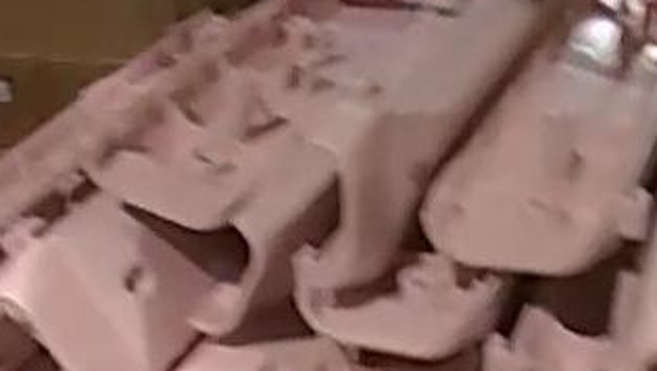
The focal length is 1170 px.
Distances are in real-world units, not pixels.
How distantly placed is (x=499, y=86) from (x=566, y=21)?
7.7cm

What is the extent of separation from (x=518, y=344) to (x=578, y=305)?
0.024 metres

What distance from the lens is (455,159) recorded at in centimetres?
33.7

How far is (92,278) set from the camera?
0.337 meters

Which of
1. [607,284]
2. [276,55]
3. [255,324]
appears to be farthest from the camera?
[276,55]

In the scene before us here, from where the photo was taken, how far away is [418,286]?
337 mm

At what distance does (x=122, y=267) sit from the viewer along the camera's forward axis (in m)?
0.339

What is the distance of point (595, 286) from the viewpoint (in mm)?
318

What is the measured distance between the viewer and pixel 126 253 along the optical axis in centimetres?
34.0

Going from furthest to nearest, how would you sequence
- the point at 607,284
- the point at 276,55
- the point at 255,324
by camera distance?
1. the point at 276,55
2. the point at 255,324
3. the point at 607,284

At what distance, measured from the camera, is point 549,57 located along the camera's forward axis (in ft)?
1.378

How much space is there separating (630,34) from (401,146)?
0.166 metres

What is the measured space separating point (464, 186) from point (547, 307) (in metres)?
0.042

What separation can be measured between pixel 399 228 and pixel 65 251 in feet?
0.311

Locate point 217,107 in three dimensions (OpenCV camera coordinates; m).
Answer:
(-0.036, -0.026, 0.385)

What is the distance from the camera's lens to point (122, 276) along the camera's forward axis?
1.114ft

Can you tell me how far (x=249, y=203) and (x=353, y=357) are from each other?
0.068 metres

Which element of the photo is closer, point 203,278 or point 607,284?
point 607,284

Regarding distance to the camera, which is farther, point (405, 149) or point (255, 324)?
point (255, 324)

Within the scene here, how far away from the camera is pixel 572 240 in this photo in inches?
12.29

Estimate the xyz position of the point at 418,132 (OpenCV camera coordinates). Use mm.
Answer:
(24, -14, 318)

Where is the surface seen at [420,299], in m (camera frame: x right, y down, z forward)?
(0.026, 0.033, 0.336)
